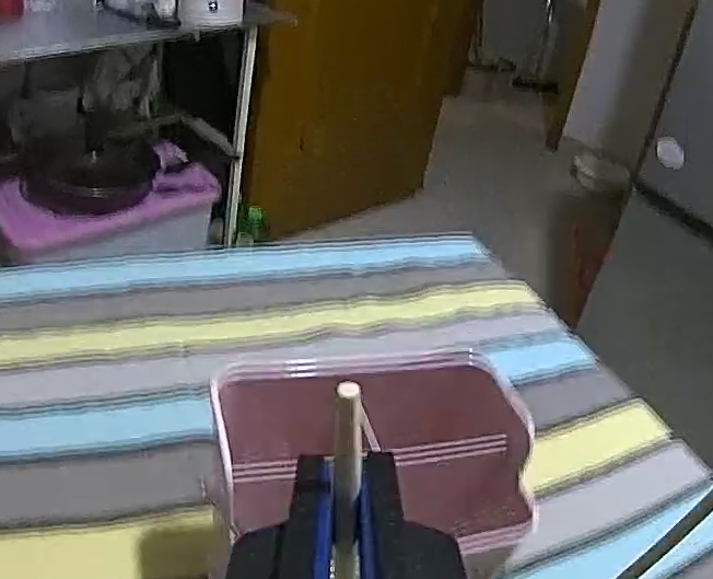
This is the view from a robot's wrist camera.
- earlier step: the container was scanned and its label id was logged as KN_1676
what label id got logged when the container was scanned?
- the label id logged for the container was KN_1676.
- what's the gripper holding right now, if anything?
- a thin light wooden stick
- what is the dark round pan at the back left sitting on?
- a bin with a pink top
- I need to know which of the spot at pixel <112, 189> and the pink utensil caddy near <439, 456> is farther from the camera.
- the spot at pixel <112, 189>
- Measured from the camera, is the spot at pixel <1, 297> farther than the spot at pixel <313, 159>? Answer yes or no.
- no
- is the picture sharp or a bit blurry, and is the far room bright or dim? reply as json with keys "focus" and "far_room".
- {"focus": "a bit blurry", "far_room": "dim"}
